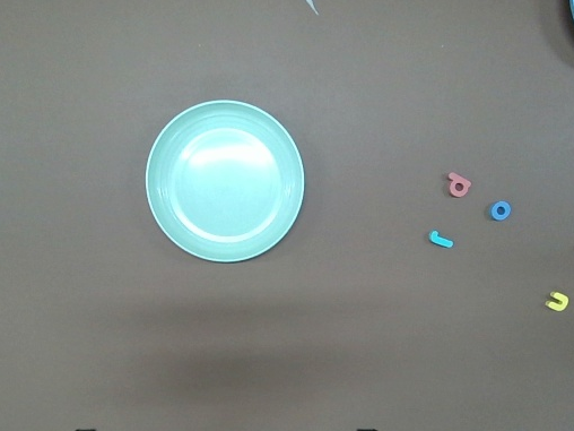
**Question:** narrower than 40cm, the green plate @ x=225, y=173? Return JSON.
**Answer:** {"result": true}

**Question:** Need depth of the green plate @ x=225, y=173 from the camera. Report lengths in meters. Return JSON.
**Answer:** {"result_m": 0.561}

